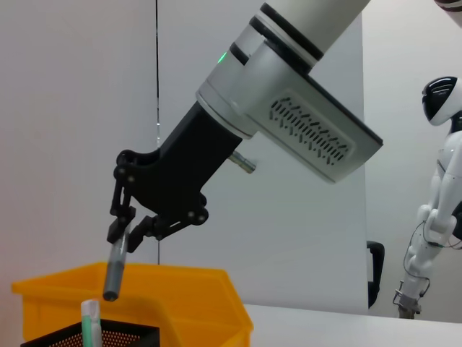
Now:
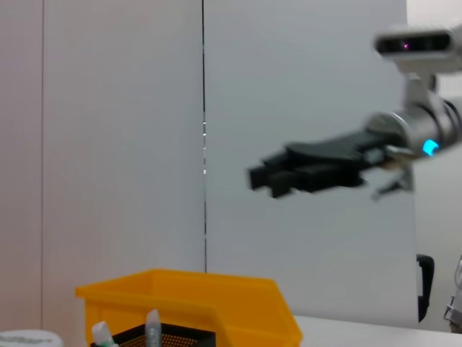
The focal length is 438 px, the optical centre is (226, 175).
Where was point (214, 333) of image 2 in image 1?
[158, 329]
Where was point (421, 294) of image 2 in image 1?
[371, 280]
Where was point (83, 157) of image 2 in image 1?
[22, 143]
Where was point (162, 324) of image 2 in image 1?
[102, 321]
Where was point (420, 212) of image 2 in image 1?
[371, 201]
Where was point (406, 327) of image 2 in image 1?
[357, 313]
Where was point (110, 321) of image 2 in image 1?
[50, 318]
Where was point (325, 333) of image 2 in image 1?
[277, 322]
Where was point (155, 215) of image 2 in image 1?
[104, 205]
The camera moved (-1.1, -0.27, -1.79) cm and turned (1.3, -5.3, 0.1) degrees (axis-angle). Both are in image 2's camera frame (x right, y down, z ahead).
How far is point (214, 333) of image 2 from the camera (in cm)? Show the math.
Same point in image 1: (158, 329)
Lens distortion: small
With the camera's turn undone = (158, 329) rotated by (-1.3, 5.3, -0.1) degrees = (199, 339)
Parallax in x = 199 − 214 = -15 px
Pixels from centre = 199 − 226 = -27 px
Depth = (focal length × move right − pixels from centre × move ahead) ÷ parallax = (438 × (-1.1) − (-27) × (-1.79)) ÷ (-15) = (-481.8 − 48.33) ÷ (-15) = -530.13 ÷ (-15) = 35.3 cm
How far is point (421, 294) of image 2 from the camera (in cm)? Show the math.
Same point in image 1: (371, 280)
Lens distortion: small
With the camera's turn undone = (371, 280) rotated by (-1.3, 5.3, -0.1) degrees = (419, 294)
Parallax in x = 419 − 421 = -2 px, too small to triangulate
Depth ≈ 218.9 cm
